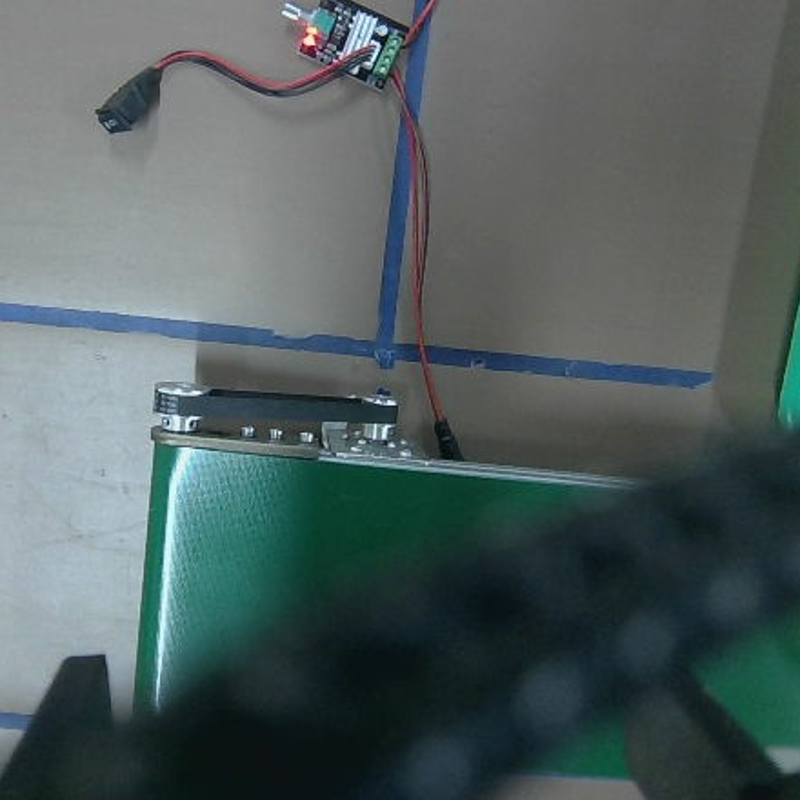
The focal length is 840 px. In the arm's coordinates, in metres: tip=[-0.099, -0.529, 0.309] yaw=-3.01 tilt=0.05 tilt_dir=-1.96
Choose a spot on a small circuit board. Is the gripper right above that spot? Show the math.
Small circuit board: at (344, 26)
Where the gripper would land: (313, 450)
Offset right in the picture ≈ 0.021 m
Offset up in the picture ≈ 0.214 m
Picture right, in the arm's axes = (cos(yaw), sin(yaw)) = (cos(-3.01), sin(-3.01)) = (-0.991, -0.131)
Picture up, in the arm's axes = (-sin(yaw), cos(yaw)) = (0.131, -0.991)
Move = offset right * picture right + offset up * picture up = 0.021 * (-0.991, -0.131) + 0.214 * (0.131, -0.991) = (0.007, -0.215) m
Goal = tip + move = (-0.099, -0.529) + (0.007, -0.215) = (-0.092, -0.744) m
Distance to move = sqrt(0.007^2 + (-0.215)^2) = 0.215 m
Lined up (within 0.02 m)? 0.215 >= 0.02, so no
